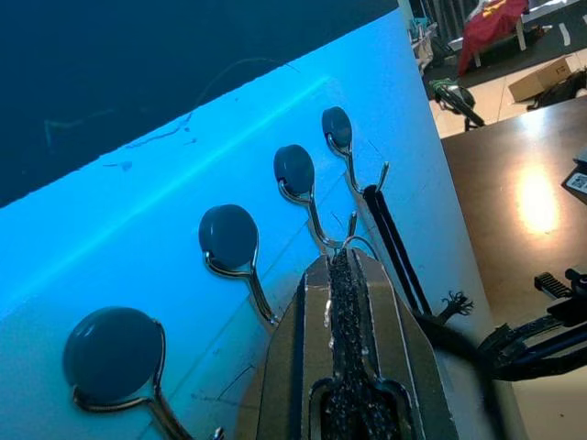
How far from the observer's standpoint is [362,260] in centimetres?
10.4

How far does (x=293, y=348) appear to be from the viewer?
7.4 centimetres

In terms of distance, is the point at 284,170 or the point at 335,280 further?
the point at 284,170

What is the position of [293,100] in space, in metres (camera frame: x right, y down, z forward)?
(-0.002, -0.046, 0.145)

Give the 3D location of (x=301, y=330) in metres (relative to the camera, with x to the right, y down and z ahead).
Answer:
(0.001, 0.023, 0.078)

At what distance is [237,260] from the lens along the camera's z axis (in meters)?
0.104

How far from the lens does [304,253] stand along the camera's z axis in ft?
0.430

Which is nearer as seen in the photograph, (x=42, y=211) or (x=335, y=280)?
(x=42, y=211)

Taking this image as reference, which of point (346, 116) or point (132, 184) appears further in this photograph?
point (346, 116)

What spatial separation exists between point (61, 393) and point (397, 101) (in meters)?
0.210

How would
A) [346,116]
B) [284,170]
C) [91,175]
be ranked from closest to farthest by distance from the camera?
[91,175]
[284,170]
[346,116]

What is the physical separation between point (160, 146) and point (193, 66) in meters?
0.028

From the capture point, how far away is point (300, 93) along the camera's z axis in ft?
0.484

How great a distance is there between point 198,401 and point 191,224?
0.044 m

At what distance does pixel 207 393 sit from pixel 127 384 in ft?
0.075

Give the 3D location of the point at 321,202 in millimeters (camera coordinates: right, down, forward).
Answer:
(9, -7, 144)

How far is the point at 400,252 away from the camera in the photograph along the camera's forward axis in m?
0.184

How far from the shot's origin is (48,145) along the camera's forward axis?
0.264ft

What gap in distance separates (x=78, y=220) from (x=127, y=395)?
0.037 meters

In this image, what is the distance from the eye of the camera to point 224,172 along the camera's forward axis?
109 mm

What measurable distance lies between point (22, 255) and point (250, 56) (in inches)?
3.77

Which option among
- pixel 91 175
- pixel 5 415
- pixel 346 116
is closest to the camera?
pixel 5 415

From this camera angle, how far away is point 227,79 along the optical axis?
0.399ft
